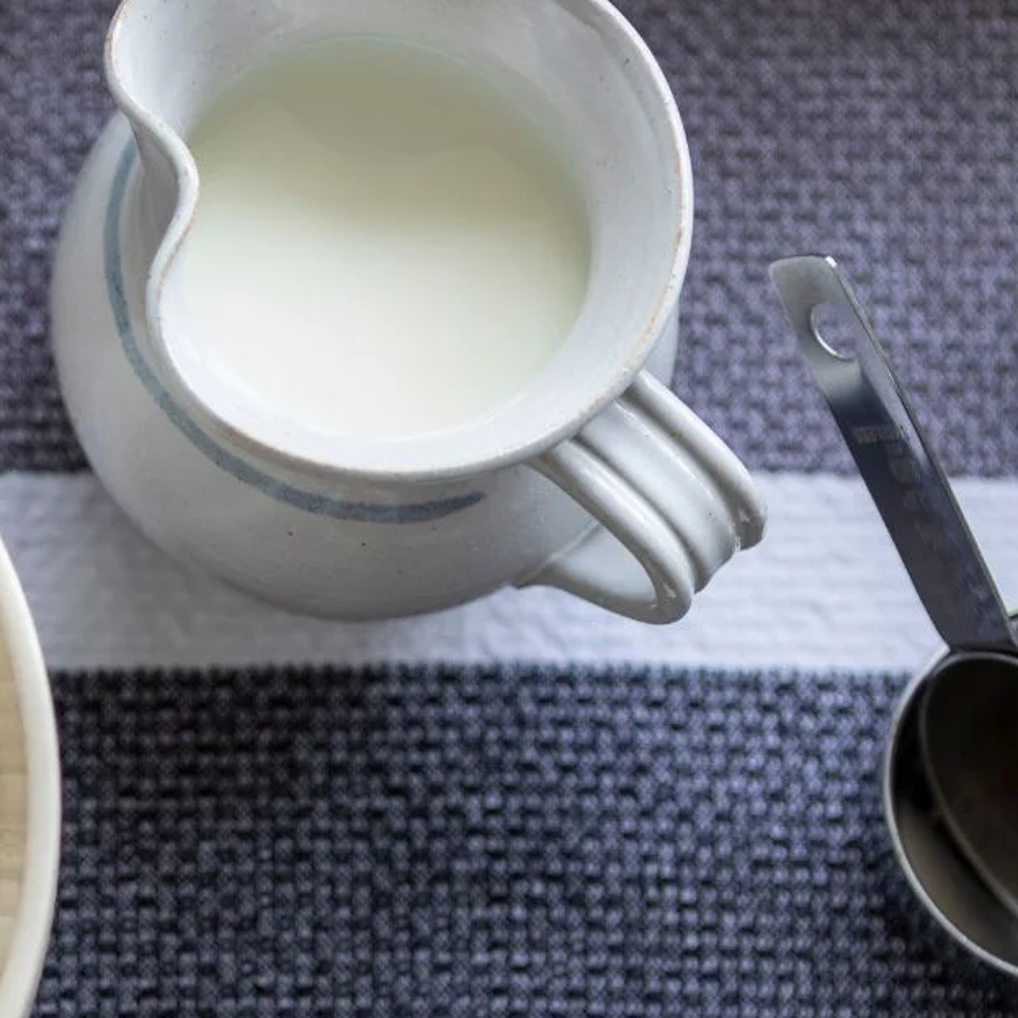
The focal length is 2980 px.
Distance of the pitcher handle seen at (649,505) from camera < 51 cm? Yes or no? Yes
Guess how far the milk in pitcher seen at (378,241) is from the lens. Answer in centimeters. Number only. 41.4
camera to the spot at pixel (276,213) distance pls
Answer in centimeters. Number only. 41.5
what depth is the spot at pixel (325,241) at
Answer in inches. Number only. 16.3
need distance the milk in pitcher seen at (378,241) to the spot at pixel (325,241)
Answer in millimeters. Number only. 7
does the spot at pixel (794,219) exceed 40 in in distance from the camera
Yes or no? No
